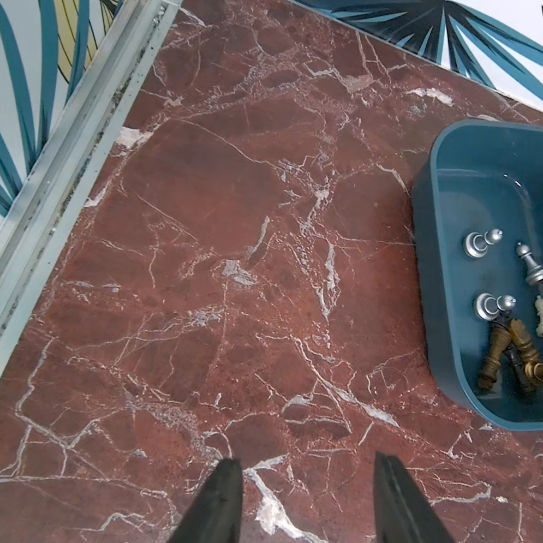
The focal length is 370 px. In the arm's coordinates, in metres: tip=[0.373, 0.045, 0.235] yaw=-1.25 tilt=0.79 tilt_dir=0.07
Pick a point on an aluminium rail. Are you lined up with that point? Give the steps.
Aluminium rail: at (22, 233)
Where the gripper would land if lowered vertically: (244, 410)
Gap right in the picture ≈ -0.198 m
Gap up in the picture ≈ 0.140 m
Picture right, in the arm's axes = (cos(yaw), sin(yaw)) = (cos(-1.25), sin(-1.25)) = (0.315, -0.949)
Picture up, in the arm's axes = (-sin(yaw), cos(yaw)) = (0.949, 0.315)
Move = gap right × picture right + gap up × picture up = -0.198 × (0.315, -0.949) + 0.140 × (0.949, 0.315) = (0.070, 0.232) m
Target = tip + move = (0.373, 0.045) + (0.070, 0.232) = (0.443, 0.277) m
Length of the move = √(0.070² + 0.232²) = 0.242 m
Lined up (within 0.02 m)? 0.242 ≥ 0.02, so no
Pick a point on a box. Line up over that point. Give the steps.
Box: at (422, 256)
Where the gripper would land if lowered vertically: (244, 410)
Gap right in the picture ≈ 0.153 m
Gap up in the picture ≈ 0.123 m
Picture right, in the arm's axes = (cos(yaw), sin(yaw)) = (cos(-1.25), sin(-1.25)) = (0.315, -0.949)
Picture up, in the arm's axes = (-sin(yaw), cos(yaw)) = (0.949, 0.315)
Move = gap right × picture right + gap up × picture up = 0.153 × (0.315, -0.949) + 0.123 × (0.949, 0.315) = (0.165, -0.106) m
Target = tip + move = (0.373, 0.045) + (0.165, -0.106) = (0.538, -0.061) m
Length of the move = √(0.165² + (-0.106)²) = 0.196 m
Lined up to begin with (within 0.02 m)? 0.196 ≥ 0.02, so no
